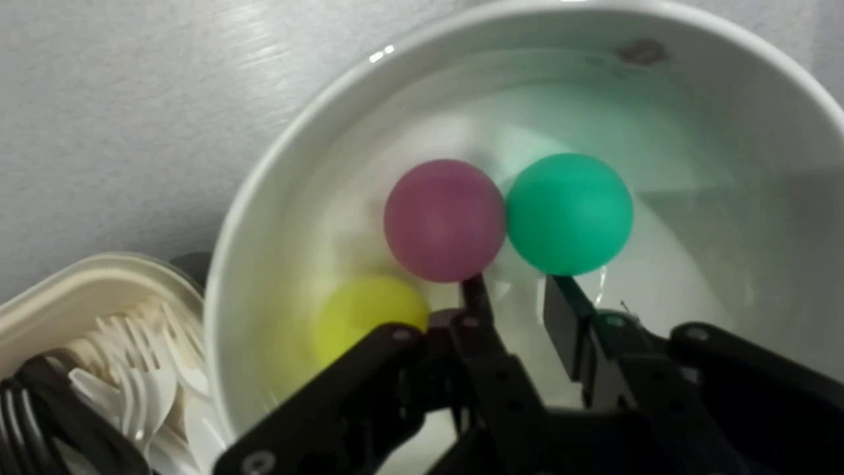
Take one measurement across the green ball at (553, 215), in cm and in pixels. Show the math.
True span ≈ 3.8 cm
Edges: (506, 218), (633, 210)
Span in the image = √((633 - 506)² + (218 - 210)²) = 127 px
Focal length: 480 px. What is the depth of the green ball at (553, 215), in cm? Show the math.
Depth = focal length × true span / span in the image = 480 × 3.8 / 127 = 14.4 cm
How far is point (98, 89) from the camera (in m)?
0.173
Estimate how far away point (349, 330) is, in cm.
15.6
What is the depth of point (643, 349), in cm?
11.2
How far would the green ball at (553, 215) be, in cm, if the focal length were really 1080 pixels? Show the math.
Depth = focal length × true span / span in the image = 1080 × 3.8 / 127 = 32.3 cm
